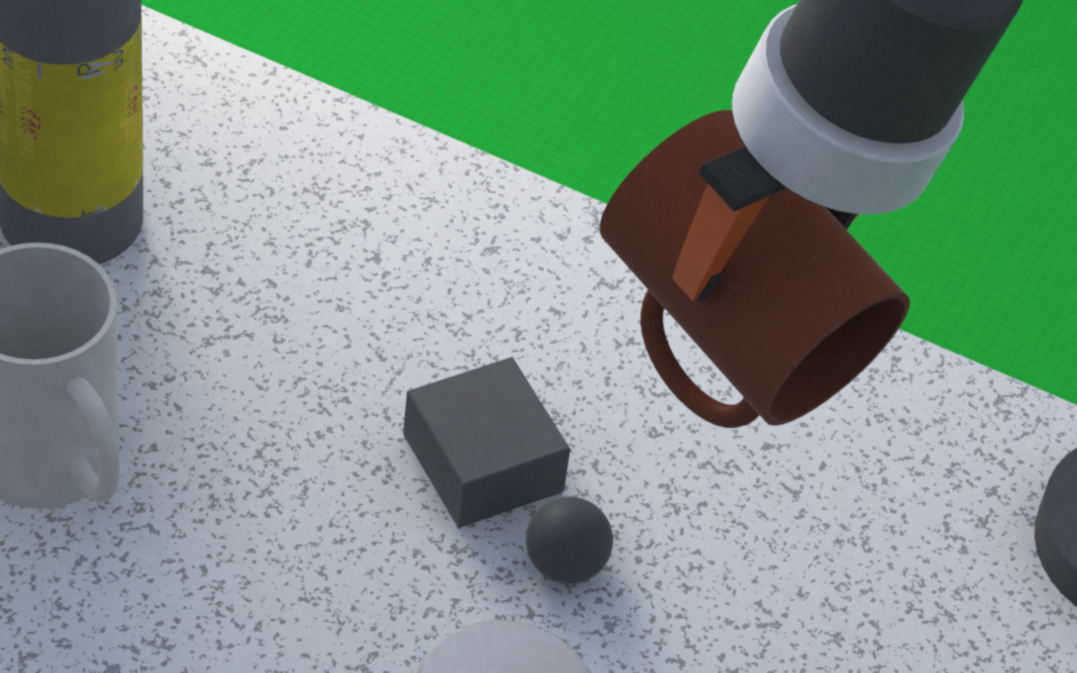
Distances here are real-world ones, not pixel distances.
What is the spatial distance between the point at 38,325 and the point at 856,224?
115.2 cm

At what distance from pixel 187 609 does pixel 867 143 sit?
1.597ft

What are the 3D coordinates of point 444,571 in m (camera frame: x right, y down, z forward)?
(-0.046, 0.115, 1.536)

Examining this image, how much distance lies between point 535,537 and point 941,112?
1.364ft

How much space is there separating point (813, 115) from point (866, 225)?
141.1 cm

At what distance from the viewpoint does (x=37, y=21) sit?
150.7cm

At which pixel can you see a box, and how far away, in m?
(485, 442), 1.544 m

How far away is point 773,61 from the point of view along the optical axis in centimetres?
118.8

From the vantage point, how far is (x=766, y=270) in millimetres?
1240

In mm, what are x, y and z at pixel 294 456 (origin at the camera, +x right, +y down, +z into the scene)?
(-122, 60, 1574)

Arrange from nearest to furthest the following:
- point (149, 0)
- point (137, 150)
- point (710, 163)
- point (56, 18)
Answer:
point (710, 163) → point (56, 18) → point (137, 150) → point (149, 0)

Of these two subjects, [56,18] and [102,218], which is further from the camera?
[102,218]

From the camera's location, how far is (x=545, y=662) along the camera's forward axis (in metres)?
1.378

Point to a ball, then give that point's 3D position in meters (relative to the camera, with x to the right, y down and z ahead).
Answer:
(569, 540), at (0.015, 0.098, 1.507)

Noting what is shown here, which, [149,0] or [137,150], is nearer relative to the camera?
[137,150]

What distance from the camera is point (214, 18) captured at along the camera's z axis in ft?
8.747

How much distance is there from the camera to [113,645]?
1490 millimetres

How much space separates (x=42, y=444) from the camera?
150.1 cm

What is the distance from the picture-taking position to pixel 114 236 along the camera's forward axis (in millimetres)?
1636
